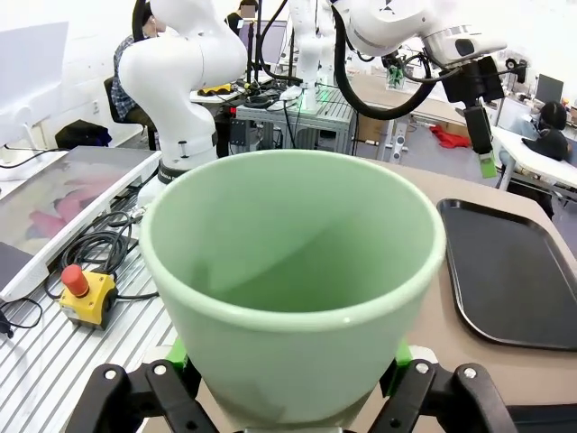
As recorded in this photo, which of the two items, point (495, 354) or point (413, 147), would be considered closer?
point (495, 354)

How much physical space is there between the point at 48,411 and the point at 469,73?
29.83 inches

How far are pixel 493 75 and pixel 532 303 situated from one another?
32.6 cm

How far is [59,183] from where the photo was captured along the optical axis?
714 mm

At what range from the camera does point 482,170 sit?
399 mm

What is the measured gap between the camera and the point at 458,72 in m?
0.37

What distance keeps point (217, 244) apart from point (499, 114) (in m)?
4.41

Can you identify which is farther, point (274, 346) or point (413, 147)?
point (413, 147)

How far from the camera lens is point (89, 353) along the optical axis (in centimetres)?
41.0

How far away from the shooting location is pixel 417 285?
6.5 centimetres

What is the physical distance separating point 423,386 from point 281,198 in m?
0.08

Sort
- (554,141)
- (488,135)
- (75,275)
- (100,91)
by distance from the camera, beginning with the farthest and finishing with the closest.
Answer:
1. (100,91)
2. (554,141)
3. (75,275)
4. (488,135)

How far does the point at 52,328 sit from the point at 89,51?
276.6 cm

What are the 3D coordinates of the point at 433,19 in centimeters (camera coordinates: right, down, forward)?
(19.6, -27.8, 35.0)

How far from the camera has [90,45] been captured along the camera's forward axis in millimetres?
2150

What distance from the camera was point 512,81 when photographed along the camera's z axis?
3580 millimetres

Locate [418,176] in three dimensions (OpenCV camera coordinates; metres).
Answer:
(0.289, -0.106, 0.683)

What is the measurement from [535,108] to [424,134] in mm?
1596

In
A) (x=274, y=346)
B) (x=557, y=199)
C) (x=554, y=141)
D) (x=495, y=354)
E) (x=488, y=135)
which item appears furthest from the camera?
(x=557, y=199)

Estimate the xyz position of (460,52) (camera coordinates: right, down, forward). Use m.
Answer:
(0.225, -0.226, 0.346)

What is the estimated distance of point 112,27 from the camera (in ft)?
7.55

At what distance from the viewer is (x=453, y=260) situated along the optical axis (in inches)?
17.29

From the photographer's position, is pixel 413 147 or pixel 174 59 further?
pixel 413 147
